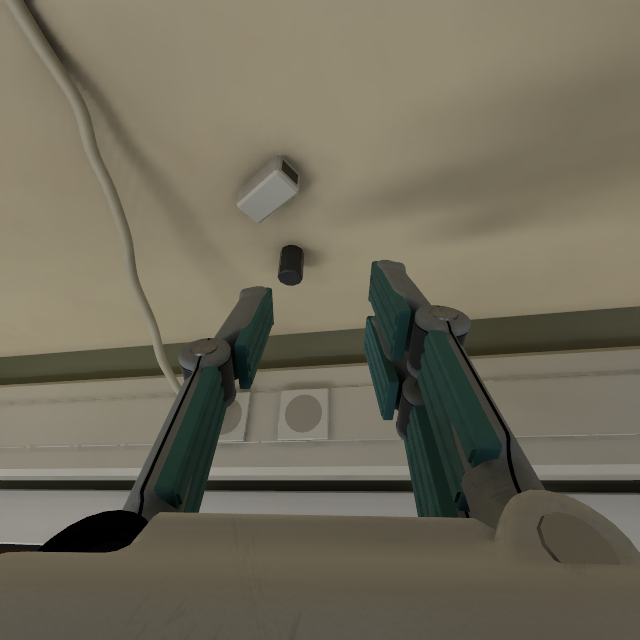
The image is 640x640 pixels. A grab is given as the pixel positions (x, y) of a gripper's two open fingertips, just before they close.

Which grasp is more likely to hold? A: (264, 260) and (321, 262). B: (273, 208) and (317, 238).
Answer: A

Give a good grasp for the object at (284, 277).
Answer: [[266, 254], [318, 260]]

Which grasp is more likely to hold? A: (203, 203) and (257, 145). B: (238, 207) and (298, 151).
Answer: B

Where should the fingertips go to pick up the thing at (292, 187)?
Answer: [[241, 159], [293, 207]]

